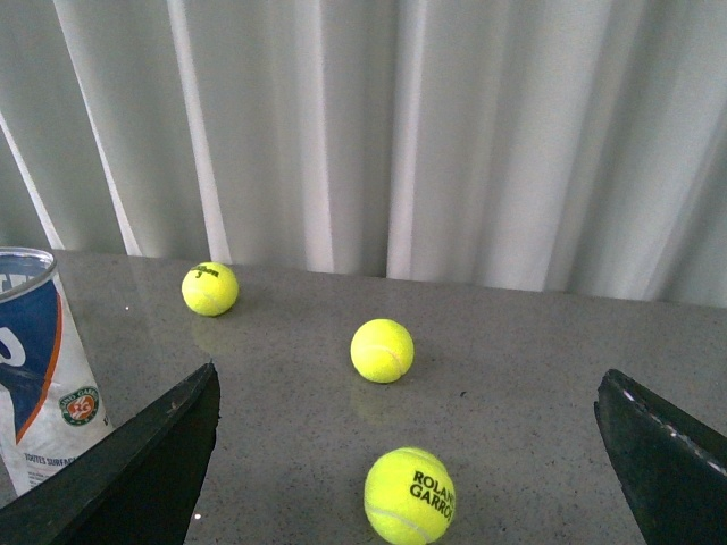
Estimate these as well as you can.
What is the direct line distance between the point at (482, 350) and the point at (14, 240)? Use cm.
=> Looks like 78.3cm.
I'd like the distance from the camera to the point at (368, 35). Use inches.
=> Close to 21.2in.
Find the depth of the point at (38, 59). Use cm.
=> The camera is 59.1cm from the point at (38, 59).
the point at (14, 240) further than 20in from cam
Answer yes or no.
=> Yes
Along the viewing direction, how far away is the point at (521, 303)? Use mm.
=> The camera is 641mm from the point at (521, 303).
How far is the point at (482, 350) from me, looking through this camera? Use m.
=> It's about 0.545m away.
